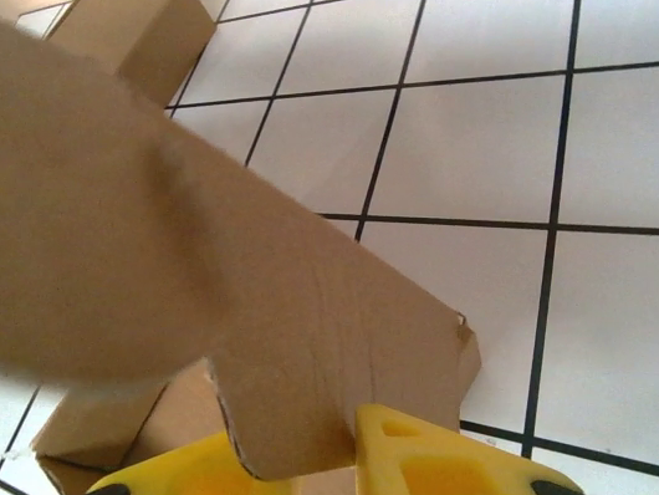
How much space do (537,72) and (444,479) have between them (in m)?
0.27

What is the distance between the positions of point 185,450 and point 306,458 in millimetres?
19

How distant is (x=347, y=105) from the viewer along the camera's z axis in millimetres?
334

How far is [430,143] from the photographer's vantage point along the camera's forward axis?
11.48 inches

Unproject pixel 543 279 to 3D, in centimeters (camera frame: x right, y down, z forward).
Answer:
(9.9, 1.5, 22.9)

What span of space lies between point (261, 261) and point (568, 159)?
8.93 inches

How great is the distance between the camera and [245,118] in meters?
0.37

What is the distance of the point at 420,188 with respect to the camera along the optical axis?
0.28m

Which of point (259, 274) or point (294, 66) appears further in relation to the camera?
point (294, 66)

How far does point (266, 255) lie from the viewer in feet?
0.25

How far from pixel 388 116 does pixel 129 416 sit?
0.780ft

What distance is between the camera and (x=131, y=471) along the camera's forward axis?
0.220 feet

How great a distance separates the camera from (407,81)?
1.058 feet

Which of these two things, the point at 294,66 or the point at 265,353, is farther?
the point at 294,66

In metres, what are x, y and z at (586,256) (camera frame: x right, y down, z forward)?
(0.117, 0.004, 0.227)

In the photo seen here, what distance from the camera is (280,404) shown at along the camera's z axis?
74mm

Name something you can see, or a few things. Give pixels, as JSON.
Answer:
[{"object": "box", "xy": [105, 235]}]

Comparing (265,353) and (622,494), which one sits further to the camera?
(622,494)
